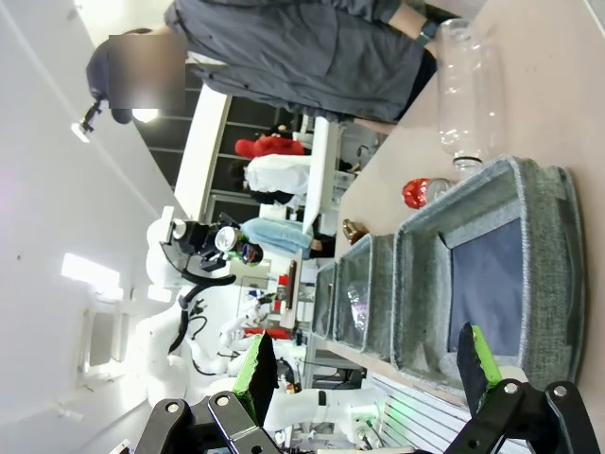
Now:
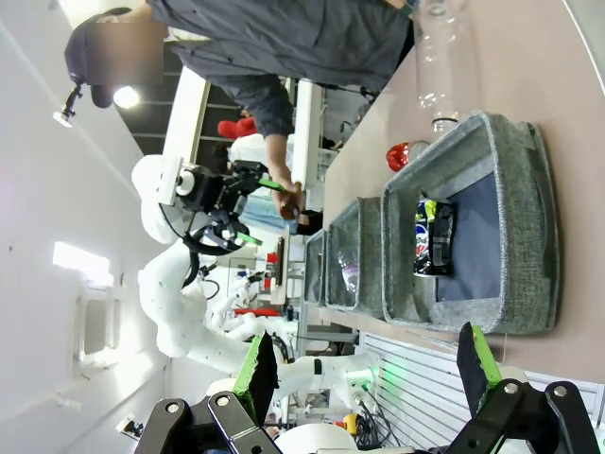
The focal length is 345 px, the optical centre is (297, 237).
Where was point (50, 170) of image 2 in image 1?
[63, 181]
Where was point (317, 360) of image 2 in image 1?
[321, 392]
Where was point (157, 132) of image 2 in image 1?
[174, 148]
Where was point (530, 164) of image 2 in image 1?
[560, 217]
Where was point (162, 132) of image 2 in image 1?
[179, 148]
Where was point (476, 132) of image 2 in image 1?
[502, 177]
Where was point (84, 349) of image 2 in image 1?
[89, 361]
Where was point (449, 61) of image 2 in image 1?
[473, 94]
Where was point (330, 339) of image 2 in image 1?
[338, 365]
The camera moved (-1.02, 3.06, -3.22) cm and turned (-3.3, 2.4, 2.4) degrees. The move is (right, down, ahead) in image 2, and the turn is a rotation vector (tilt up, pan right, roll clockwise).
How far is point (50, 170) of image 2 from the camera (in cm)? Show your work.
In image 1: (63, 181)
Lens distortion: too large to triangulate
Depth by eye ~ 197.6 cm
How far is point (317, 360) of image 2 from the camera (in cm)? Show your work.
In image 1: (321, 392)
Lens distortion: too large to triangulate
Depth by eye ~ 110.5 cm
